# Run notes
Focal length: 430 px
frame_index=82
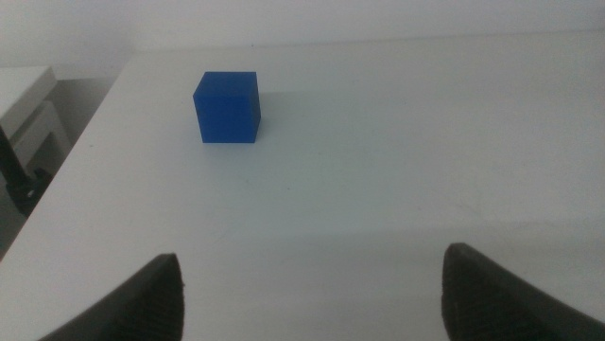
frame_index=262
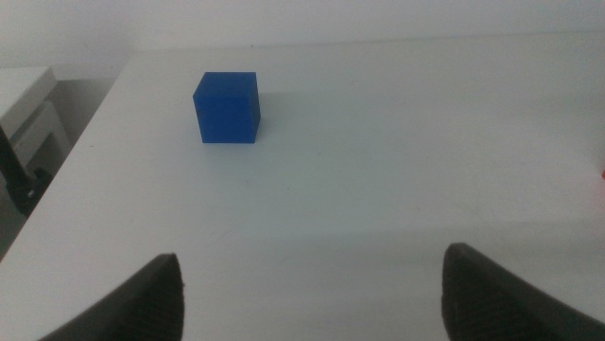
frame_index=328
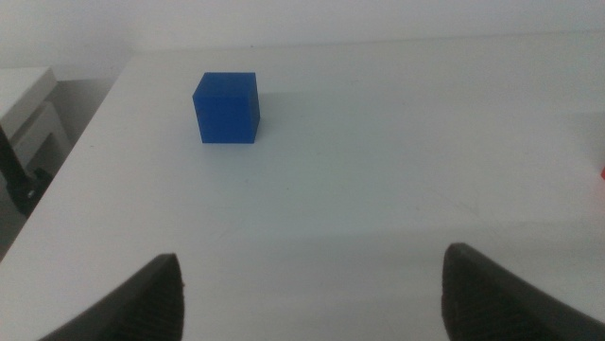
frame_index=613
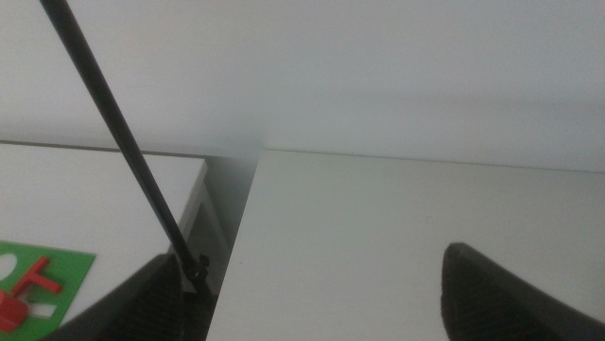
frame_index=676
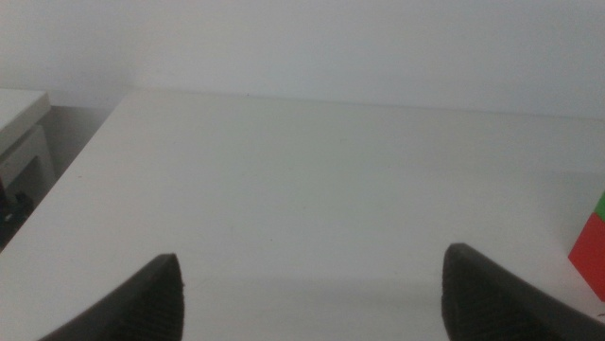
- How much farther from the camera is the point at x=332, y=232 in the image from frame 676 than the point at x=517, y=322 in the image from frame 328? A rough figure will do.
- 11 inches.
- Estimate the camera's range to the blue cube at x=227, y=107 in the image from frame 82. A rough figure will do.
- 15 inches.
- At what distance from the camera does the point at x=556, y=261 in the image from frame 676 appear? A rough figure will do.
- 14 inches.
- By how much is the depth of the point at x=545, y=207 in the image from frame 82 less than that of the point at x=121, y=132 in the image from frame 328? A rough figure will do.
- 4 inches.
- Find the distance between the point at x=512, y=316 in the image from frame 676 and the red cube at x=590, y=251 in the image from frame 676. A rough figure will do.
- 12 inches.
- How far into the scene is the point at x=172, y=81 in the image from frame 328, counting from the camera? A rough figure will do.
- 20 inches.
